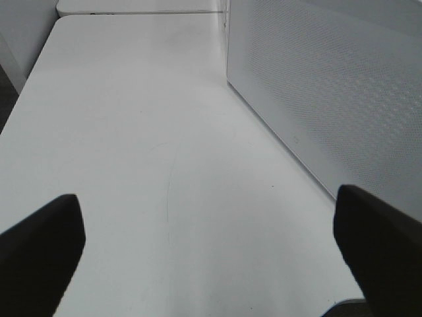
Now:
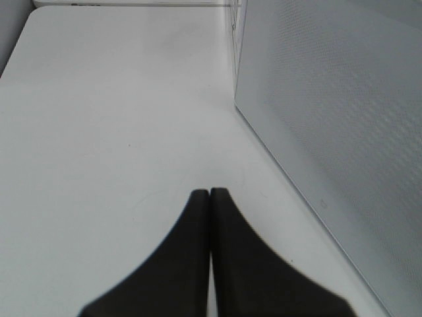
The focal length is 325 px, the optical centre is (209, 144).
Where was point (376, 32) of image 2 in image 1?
out of view
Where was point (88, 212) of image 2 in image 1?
[109, 157]
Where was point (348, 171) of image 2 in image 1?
[309, 103]
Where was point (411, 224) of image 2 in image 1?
[351, 127]
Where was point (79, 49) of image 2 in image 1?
[98, 45]
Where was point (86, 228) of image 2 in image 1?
[108, 168]
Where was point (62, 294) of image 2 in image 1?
[91, 211]
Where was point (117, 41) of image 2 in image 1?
[129, 40]
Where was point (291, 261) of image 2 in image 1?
[272, 187]
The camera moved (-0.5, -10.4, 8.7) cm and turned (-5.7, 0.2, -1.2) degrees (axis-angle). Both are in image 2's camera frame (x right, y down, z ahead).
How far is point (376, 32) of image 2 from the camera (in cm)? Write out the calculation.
In image 1: out of view, so can't triangulate
Depth by eye ≈ 20.7 cm
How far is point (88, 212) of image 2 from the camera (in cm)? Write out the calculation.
In image 1: (109, 157)
Lens distortion: small
Corrected for the turn = (109, 157) rotated by (5.7, -0.2, 1.2) degrees = (108, 123)
Shift in y = 123 − 212 = -89 px
Pixels from centre = 123 − 144 = -21 px
Depth = (focal length × move down − pixels from centre × move ahead) ÷ shift = (325 × (-10.4) − (-21) × 8.7) ÷ (-89) = (-3380 − (-182.7)) ÷ (-89) = -3197.3 ÷ (-89) = 35.9 cm
